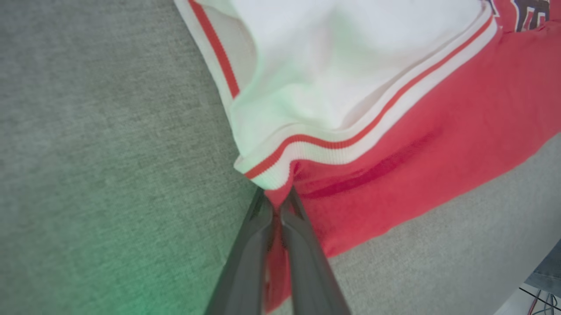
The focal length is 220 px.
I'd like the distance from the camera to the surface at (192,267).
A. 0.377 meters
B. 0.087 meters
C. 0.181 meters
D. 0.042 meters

B

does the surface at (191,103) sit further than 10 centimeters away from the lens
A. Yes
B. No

B

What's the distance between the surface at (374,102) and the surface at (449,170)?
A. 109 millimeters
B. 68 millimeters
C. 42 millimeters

B

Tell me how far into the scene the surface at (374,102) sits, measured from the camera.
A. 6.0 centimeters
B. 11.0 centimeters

B

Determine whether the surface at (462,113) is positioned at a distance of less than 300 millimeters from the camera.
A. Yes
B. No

A

